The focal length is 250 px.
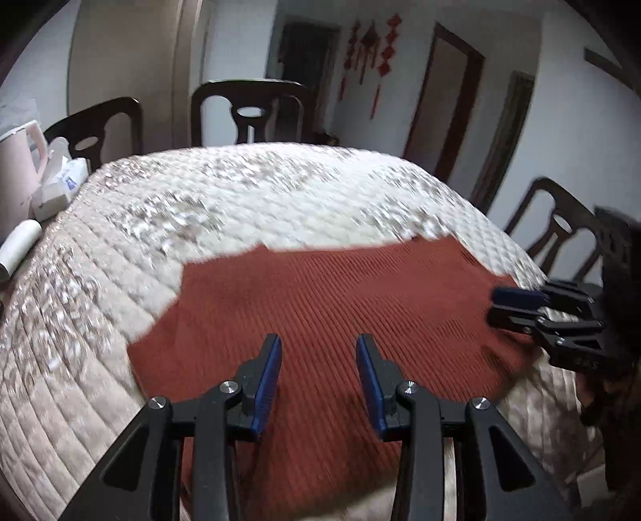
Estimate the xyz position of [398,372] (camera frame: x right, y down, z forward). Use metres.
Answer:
(0.032, 0.038, 0.088)

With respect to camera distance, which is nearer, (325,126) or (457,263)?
(457,263)

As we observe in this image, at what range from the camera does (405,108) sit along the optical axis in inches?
75.25

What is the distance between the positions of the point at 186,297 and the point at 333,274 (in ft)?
0.410

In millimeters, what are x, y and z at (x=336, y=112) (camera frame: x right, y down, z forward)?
(271, -2280, 2904)

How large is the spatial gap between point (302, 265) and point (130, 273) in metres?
0.171

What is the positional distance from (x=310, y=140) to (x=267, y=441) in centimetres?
85.5

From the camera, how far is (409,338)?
16.9 cm

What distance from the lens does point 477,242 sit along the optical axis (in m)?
0.346

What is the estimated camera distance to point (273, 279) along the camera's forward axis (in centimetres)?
19.5

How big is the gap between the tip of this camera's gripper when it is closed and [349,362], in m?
0.034

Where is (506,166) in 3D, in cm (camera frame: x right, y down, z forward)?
(213.1, -122.6, 196.3)

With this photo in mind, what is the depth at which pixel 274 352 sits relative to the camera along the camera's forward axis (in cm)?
10.6

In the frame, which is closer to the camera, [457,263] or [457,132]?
[457,263]

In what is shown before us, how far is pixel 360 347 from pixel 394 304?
96 millimetres

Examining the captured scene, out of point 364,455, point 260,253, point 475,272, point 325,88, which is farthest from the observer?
point 325,88

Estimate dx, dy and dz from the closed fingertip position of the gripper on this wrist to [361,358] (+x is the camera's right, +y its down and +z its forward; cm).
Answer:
(2.0, 0.3, -2.4)

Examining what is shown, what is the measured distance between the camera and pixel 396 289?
21.4cm

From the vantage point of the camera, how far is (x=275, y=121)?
691mm

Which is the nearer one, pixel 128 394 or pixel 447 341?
pixel 128 394

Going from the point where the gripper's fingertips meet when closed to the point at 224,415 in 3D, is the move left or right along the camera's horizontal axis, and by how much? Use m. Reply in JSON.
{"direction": "left", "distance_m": 0.028}

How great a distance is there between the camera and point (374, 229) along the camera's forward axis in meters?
0.309

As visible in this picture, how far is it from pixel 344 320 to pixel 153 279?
175 mm

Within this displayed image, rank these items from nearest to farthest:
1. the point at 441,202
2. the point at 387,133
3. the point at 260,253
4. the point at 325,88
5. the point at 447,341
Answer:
the point at 447,341 < the point at 260,253 < the point at 441,202 < the point at 387,133 < the point at 325,88

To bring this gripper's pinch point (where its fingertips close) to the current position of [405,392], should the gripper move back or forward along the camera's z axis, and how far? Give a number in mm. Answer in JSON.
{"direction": "back", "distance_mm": 57}

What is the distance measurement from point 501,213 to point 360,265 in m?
1.474

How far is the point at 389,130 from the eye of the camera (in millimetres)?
2165
